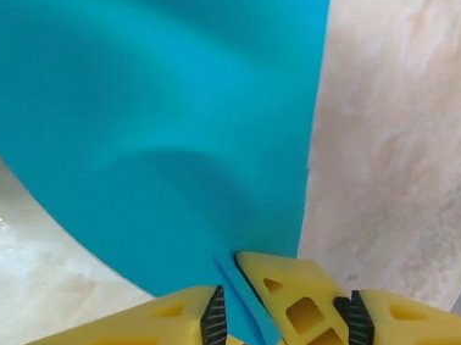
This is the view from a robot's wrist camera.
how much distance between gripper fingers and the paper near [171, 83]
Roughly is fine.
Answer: 2 inches
